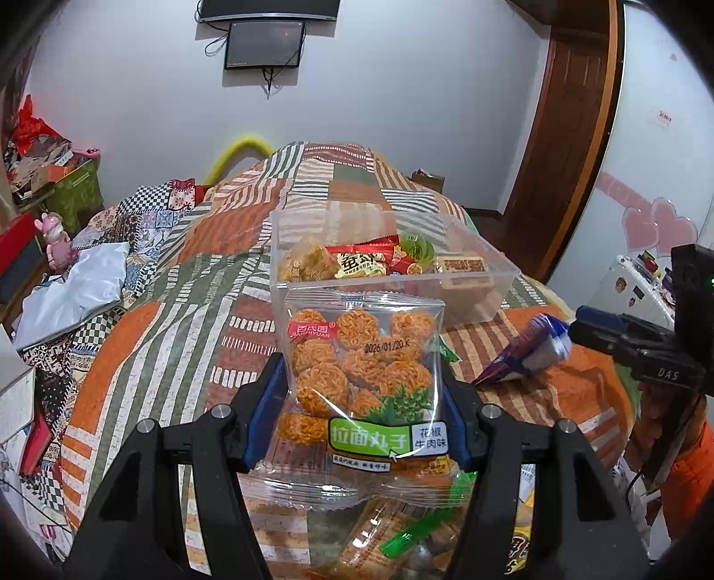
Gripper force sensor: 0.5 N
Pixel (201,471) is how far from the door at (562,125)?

Roughly 247.4 centimeters.

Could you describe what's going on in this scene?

A two-jawed black gripper is at a clear packet of round, orange-brown noodle snacks, above a bed-like surface with a colorful patterned cover. Behind the packet is a clear plastic bin with more snacks in it, and other packages lie nearby. At the right, someone with an orange sleeve is holding another black device near a blue and purple package.

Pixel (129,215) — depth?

Roughly 69.8 centimeters.

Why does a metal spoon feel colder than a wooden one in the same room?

Metal conducts heat away from your hand faster than wood does, so it feels colder even at the same temperature.

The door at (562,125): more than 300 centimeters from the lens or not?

No.

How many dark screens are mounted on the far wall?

There are two dark screens on the wall.

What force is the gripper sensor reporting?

0.5 N.

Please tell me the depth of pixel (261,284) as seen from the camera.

Roughly 31.4 centimeters.

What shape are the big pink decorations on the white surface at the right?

Heart-shaped.

